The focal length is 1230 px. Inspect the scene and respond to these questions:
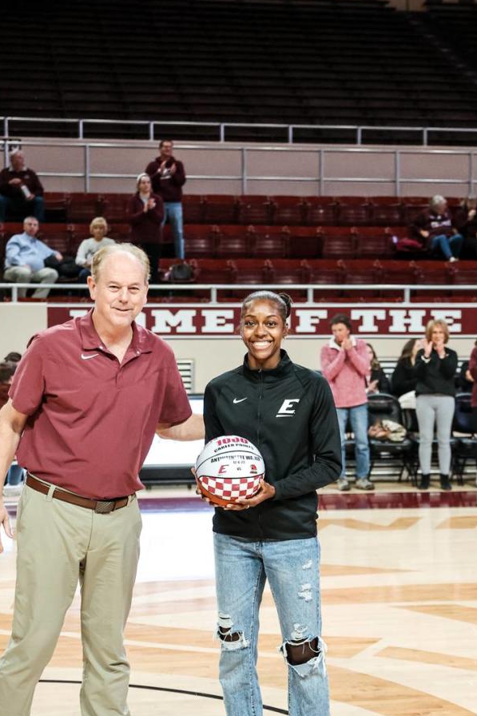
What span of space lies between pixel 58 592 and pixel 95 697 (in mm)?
440

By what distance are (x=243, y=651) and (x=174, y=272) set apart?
11477 mm

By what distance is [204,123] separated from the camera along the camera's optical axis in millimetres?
18972

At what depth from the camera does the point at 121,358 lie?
424cm

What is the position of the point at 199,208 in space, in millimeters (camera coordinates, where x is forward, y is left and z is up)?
(18296, 574, 2193)

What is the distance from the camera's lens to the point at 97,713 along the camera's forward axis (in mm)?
4301

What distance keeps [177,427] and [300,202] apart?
14503 millimetres

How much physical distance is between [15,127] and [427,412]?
1077 centimetres

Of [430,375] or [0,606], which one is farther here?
[430,375]

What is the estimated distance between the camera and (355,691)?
546 cm

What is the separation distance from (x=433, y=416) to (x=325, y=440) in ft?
27.3

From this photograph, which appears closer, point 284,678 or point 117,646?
point 117,646

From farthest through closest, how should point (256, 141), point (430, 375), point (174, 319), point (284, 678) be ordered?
point (256, 141), point (174, 319), point (430, 375), point (284, 678)

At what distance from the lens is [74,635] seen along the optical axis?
6.65 m

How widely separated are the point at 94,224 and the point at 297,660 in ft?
35.6

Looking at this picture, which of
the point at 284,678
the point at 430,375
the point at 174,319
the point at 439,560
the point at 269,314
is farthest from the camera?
the point at 174,319

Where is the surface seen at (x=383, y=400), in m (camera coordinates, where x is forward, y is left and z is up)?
(13.04, -1.54, -0.45)

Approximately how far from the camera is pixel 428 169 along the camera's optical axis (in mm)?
20469

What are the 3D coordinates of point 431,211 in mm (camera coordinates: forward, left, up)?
(17454, -2725, 2072)

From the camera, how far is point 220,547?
4.17 metres

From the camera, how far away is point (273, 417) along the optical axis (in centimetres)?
412

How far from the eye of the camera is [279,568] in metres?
4.06

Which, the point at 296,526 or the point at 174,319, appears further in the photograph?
the point at 174,319
